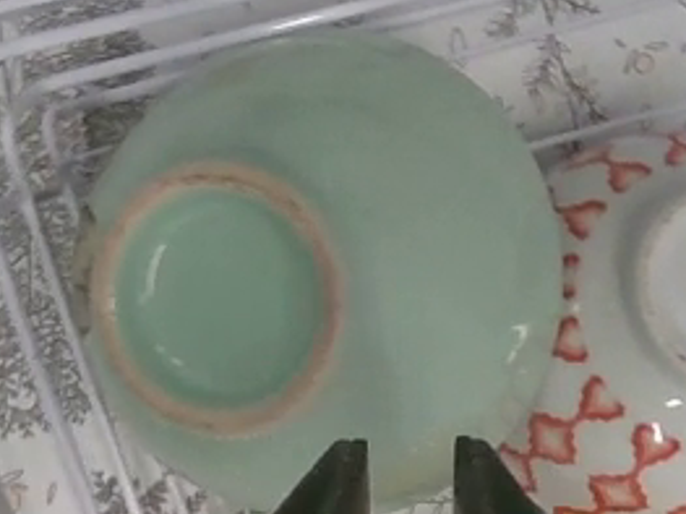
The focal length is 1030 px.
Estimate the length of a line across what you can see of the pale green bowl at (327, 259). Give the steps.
Real span ≈ 10.2 cm
Edge pixels: (92, 272), (559, 272)
Span in the image = 559 - 92 = 467 px
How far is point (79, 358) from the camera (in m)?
0.30
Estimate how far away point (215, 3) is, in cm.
28.4
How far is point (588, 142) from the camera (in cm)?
31.3
